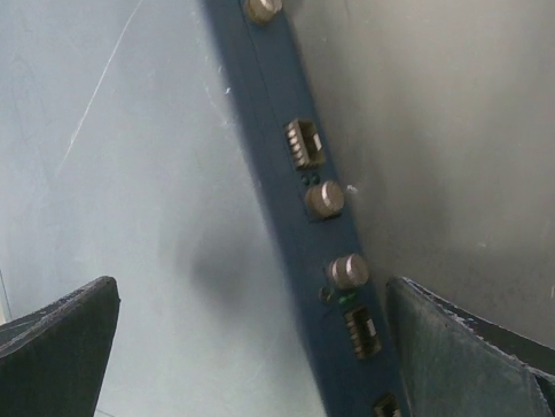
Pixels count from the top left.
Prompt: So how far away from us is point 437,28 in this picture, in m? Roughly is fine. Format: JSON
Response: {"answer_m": 0.13}

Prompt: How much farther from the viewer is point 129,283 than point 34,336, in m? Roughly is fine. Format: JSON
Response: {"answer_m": 0.09}

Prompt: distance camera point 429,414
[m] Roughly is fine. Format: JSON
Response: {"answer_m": 0.11}

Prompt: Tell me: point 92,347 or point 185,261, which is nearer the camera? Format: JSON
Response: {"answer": "point 92,347"}

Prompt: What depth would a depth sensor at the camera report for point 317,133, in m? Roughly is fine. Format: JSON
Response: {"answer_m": 0.15}

